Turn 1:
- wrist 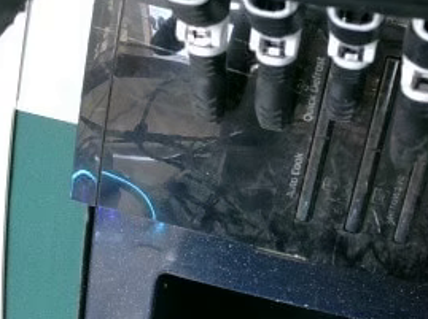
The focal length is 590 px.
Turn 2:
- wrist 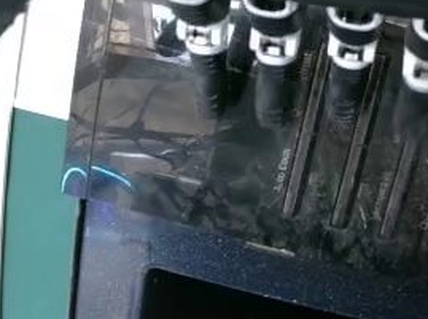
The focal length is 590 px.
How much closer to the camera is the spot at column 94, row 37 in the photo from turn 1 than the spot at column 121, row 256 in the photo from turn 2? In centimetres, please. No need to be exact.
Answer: 4
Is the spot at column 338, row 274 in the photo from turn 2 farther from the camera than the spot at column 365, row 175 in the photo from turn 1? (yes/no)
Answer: yes
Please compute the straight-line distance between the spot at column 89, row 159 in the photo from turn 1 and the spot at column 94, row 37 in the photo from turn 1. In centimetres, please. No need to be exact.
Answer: 4
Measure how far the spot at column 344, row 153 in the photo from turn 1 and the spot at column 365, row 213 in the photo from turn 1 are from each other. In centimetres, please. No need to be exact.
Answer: 2
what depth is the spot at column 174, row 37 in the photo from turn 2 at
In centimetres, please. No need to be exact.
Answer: 19
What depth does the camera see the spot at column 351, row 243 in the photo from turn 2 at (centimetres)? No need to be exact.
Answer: 19
